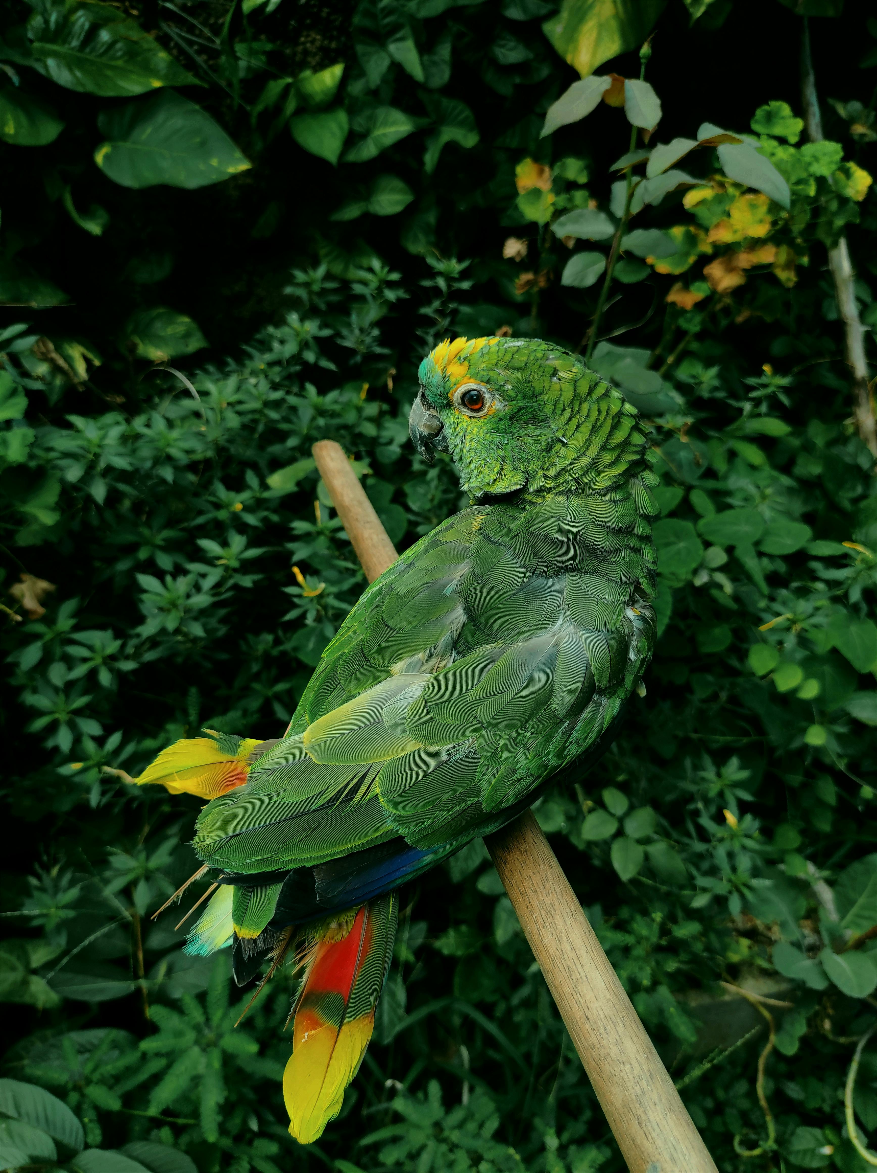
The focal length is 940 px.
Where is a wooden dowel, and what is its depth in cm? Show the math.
Position in the image: (354, 509)
Edge pixels: (321, 440), (382, 572)
Apparent size = sqrt((382 - 321)^2 + (572 - 440)^2) = 145 px
Physical size: about 7.5 cm
Depth = focal length * physical size / apparent size = 940 * 7.5 / 145 = 48.6 cm
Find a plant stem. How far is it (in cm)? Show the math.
Position in the image: (618, 233)
Edge pixels: (590, 360), (646, 41)
Apparent size = sqrt((646 - 590)^2 + (360 - 41)^2) = 324 px
Physical size: about 16.9 cm
Depth = focal length * physical size / apparent size = 940 * 16.9 / 324 = 49.0 cm
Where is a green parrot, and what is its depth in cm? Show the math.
Position in the image: (432, 690)
Edge pixels: (291, 1130), (602, 379)
Apparent size = sqrt((602 - 291)^2 + (1130 - 379)^2) = 813 px
Physical size: about 31.7 cm
Depth = focal length * physical size / apparent size = 940 * 31.7 / 813 = 36.7 cm
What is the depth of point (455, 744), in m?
0.34
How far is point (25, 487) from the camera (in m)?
0.51
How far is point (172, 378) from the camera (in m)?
0.66
